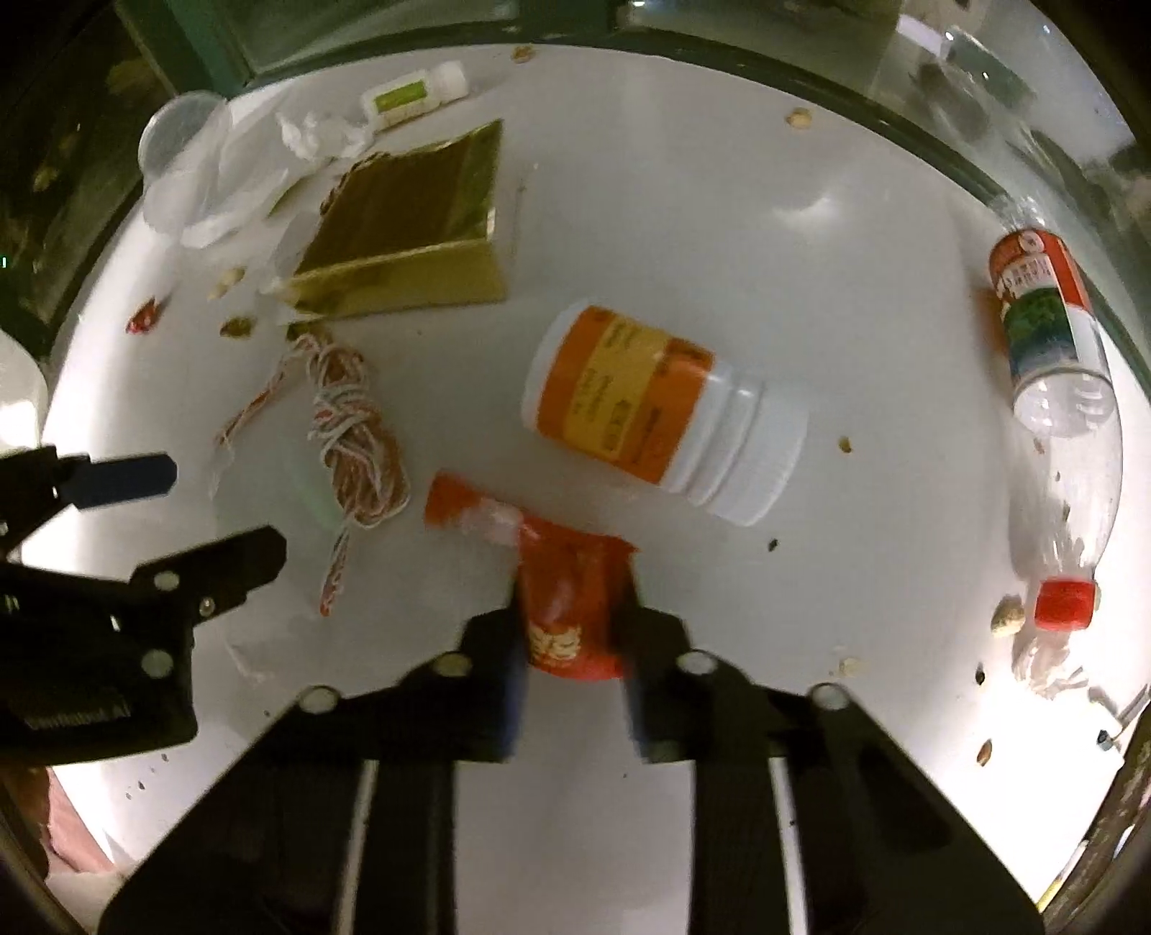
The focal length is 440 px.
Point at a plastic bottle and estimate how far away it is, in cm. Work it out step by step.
Pixel: (645, 400)
Endpoints: (635, 475), (695, 344)
Span in pixels = sqrt((695 - 635)^2 + (475 - 344)^2) = 144 px
Actual span ≈ 3.6 cm
Depth = focal length * actual span / span in pixels = 440 * 3.6 / 144 = 11.0 cm
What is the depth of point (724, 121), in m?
0.176
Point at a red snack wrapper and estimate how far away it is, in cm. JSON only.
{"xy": [573, 576], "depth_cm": 9.9}
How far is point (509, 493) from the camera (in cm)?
13.7
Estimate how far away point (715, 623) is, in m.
0.123
